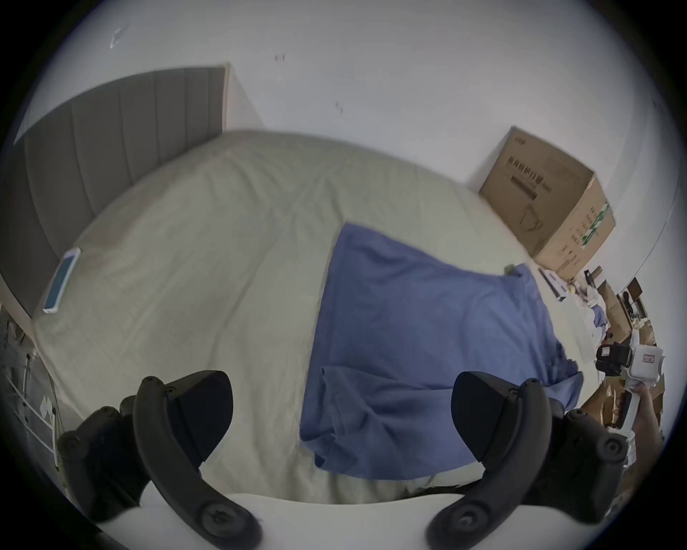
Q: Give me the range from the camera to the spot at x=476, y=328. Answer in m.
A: 0.29 m
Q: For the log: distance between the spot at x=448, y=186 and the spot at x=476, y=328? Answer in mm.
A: 785 mm
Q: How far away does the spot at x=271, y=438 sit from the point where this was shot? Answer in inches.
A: 6 in
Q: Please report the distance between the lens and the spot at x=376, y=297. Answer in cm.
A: 29 cm
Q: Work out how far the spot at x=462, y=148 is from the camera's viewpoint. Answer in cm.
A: 84 cm
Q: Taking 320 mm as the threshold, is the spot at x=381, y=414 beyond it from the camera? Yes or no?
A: no
